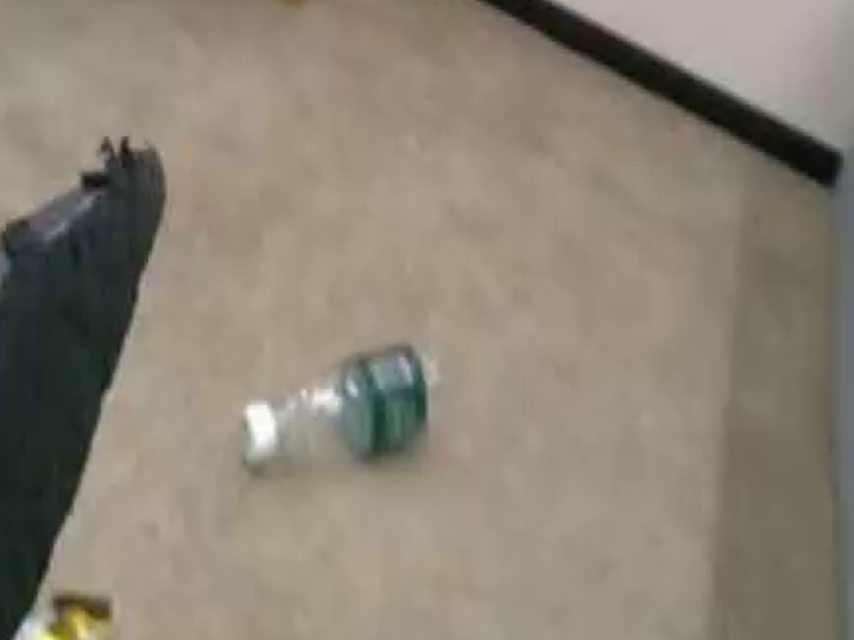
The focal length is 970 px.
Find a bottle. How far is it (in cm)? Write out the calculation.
Position in the image: (372, 403)
Endpoints: (243, 439), (427, 393)
Span in pixels = √((427 − 243)² + (439 − 393)²) = 190 px
Actual span ≈ 14.9 cm
Depth = focal length × actual span ÷ span in pixels = 970 × 14.9 ÷ 190 = 76.1 cm
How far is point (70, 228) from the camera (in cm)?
10.1
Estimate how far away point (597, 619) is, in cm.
75.6
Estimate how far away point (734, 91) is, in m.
1.555
